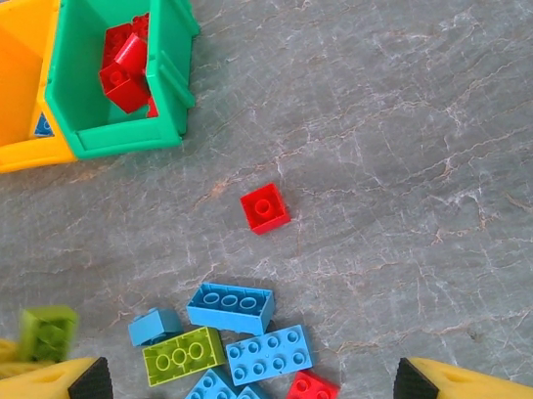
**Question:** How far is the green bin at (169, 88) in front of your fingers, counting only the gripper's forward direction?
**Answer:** Estimated 29.9 centimeters.

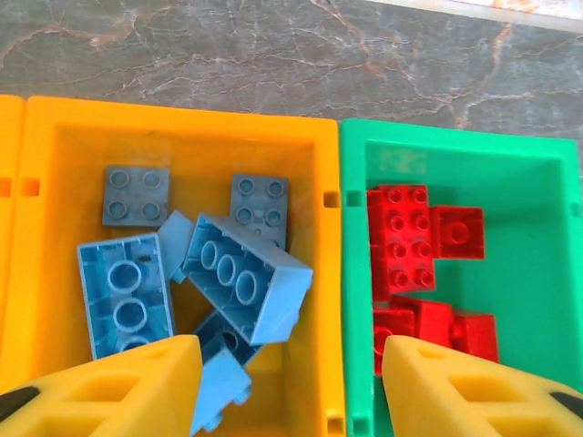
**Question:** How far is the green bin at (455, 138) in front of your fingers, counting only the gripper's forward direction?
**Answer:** Estimated 9.3 centimeters.

